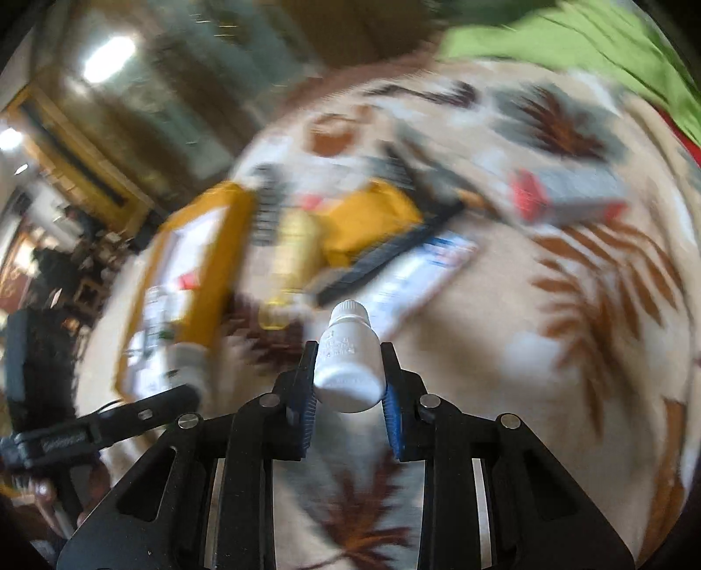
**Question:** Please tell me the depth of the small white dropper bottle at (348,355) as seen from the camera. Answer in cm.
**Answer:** 9.2 cm

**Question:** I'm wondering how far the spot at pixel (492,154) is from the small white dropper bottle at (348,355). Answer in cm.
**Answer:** 22.4 cm

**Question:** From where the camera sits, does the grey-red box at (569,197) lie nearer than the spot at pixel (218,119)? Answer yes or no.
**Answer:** yes

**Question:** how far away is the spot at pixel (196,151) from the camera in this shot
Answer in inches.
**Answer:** 53.8 in

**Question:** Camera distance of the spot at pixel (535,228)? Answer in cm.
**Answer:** 14.7 cm

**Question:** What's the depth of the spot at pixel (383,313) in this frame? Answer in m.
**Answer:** 0.178 m

